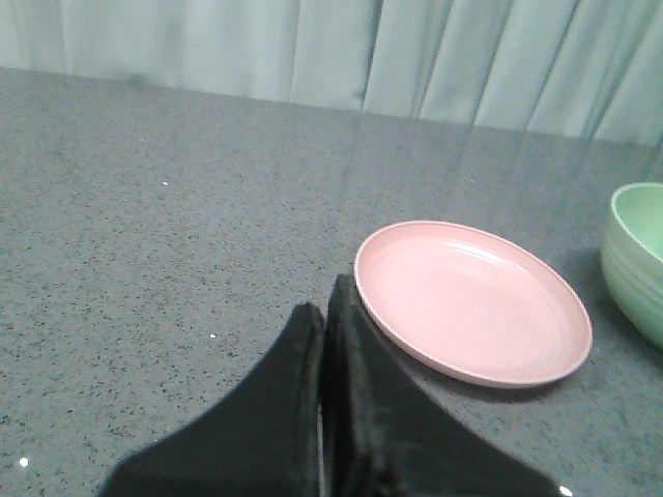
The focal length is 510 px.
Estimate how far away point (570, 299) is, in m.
0.44
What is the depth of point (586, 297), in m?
0.49
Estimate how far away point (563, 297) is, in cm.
44.8
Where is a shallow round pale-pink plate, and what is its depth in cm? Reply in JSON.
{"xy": [472, 299], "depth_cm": 45.4}
